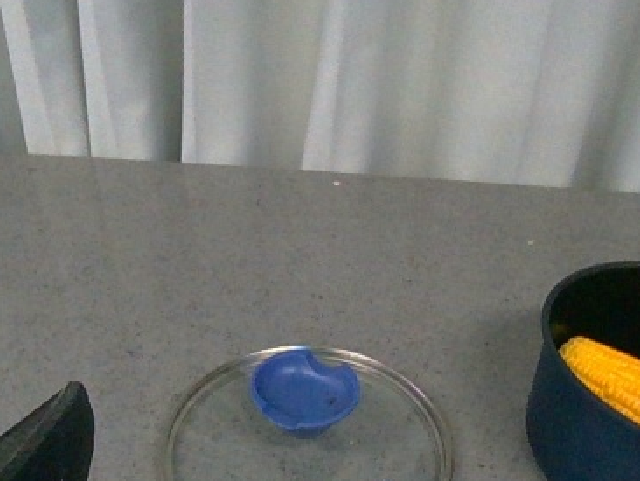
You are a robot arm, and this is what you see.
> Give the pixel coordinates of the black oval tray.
no black oval tray in this image
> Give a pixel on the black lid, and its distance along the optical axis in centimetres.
no black lid visible
